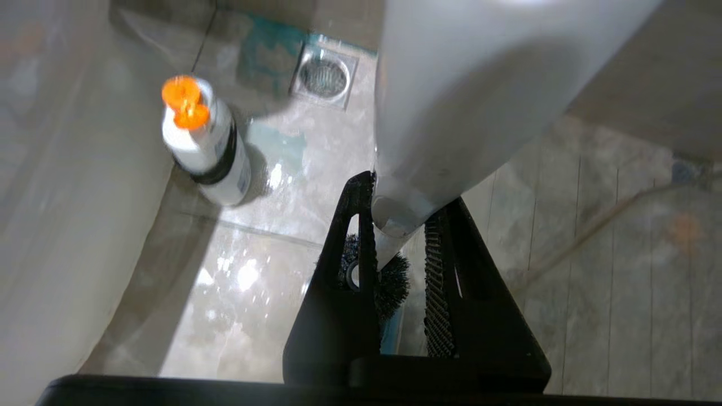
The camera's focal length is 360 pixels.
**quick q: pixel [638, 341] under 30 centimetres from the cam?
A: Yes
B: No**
B: No

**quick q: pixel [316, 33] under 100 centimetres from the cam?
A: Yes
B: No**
A: Yes

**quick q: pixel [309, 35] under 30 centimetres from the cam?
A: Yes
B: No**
B: No

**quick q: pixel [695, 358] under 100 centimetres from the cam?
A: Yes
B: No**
A: Yes

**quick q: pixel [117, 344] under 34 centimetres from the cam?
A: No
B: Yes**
A: No

